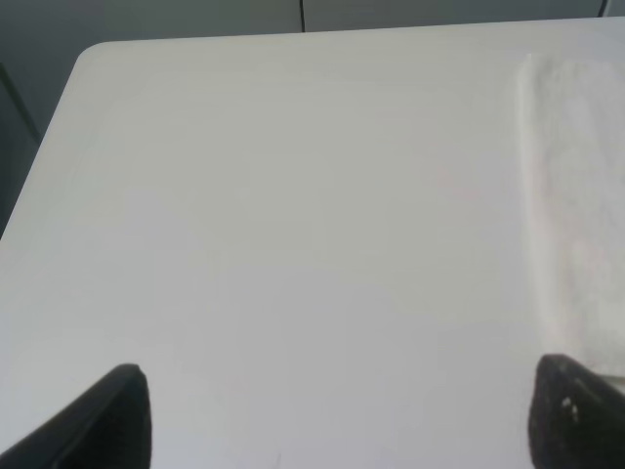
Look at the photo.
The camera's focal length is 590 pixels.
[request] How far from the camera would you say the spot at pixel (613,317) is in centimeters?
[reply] I'd estimate 42.1 centimeters.
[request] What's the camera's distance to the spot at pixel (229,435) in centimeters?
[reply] Looks like 37.7 centimeters.
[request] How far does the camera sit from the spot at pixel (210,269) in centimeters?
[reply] Roughly 46.3 centimeters from the viewpoint.
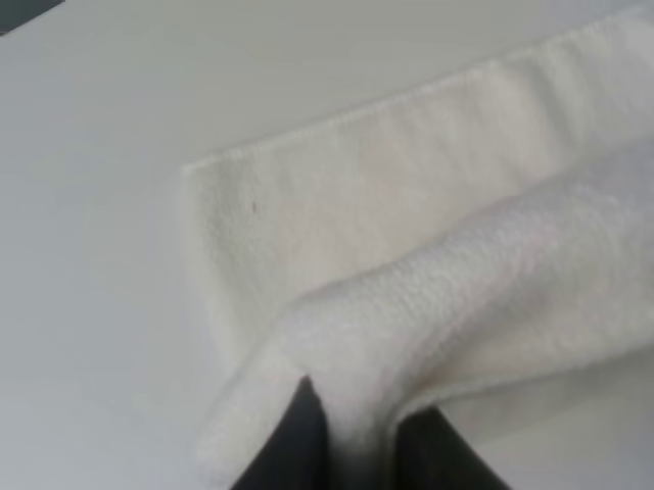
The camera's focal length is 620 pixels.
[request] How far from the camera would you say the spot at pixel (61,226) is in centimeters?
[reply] I'd estimate 30.2 centimeters.
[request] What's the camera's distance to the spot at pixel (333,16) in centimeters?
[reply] Looks like 32.8 centimeters.
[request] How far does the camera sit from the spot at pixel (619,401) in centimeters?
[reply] Roughly 26.3 centimeters from the viewpoint.
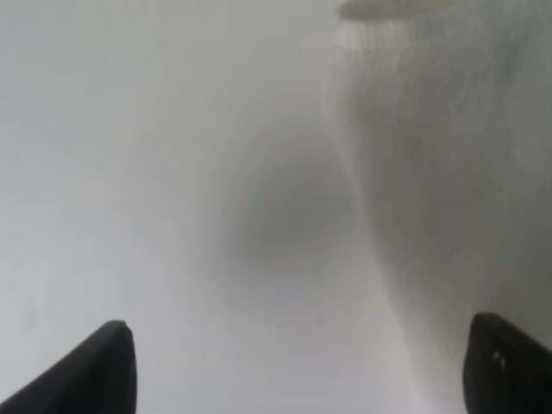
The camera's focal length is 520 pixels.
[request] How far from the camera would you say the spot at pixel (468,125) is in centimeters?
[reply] I'd estimate 13.1 centimeters.
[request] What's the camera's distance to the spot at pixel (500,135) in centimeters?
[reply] Looks like 13.2 centimeters.
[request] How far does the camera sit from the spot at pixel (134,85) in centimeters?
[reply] Roughly 14.5 centimeters from the viewpoint.
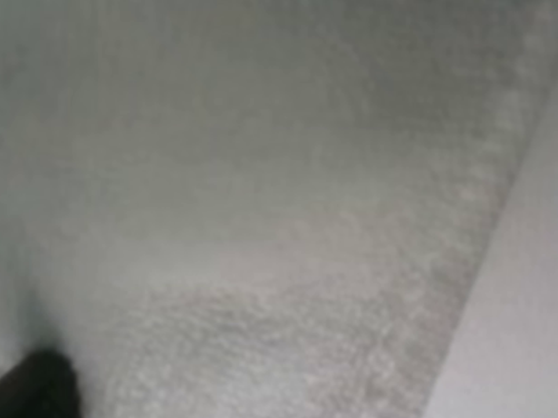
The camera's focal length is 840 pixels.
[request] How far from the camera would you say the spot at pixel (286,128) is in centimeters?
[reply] I'd estimate 10.4 centimeters.
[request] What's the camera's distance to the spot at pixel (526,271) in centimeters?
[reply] Looks like 10.9 centimeters.
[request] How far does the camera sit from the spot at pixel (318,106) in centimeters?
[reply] Roughly 10.2 centimeters from the viewpoint.
